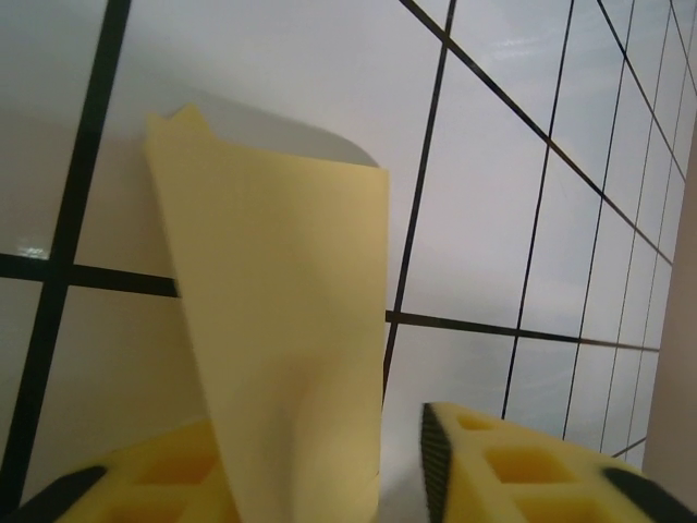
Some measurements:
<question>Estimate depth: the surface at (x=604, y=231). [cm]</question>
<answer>about 30.5 cm</answer>
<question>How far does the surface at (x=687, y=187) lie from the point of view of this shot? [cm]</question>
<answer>about 52.9 cm</answer>
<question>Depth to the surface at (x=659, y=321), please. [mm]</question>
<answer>about 477 mm</answer>
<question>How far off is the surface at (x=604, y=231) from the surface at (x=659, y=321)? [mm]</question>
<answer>about 255 mm</answer>
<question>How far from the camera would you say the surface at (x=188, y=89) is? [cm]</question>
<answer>about 9.2 cm</answer>
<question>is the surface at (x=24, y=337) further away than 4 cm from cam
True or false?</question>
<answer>true</answer>
